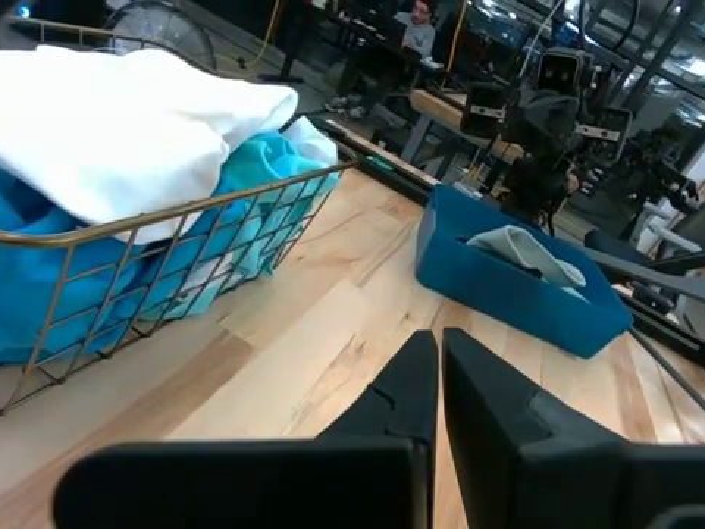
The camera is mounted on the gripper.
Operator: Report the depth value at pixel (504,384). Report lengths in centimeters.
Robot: I'd estimate 7.4cm.
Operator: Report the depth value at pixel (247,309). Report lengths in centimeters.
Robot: I'd estimate 38.0cm.
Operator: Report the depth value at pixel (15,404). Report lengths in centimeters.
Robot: I'd estimate 25.0cm.
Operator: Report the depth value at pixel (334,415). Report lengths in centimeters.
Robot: I'd estimate 32.2cm.
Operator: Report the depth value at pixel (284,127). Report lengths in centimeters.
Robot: I'd estimate 38.3cm.
